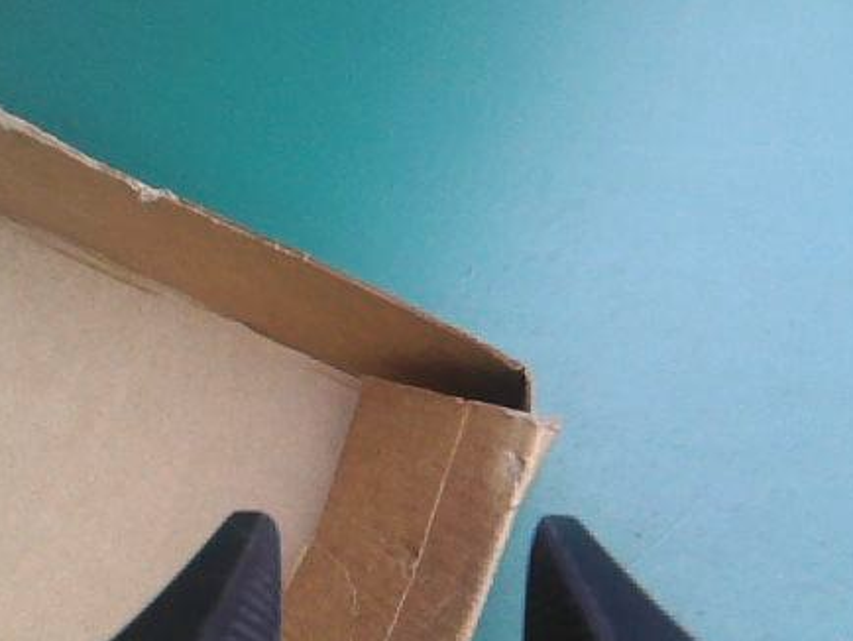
Q1. Determine whether the box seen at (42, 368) is positioned to the right of the gripper in the frame. Answer yes or no.
A1. No

Q2. What's the z-distance of the box from the camera? Measure in mm.
A2. 347 mm.

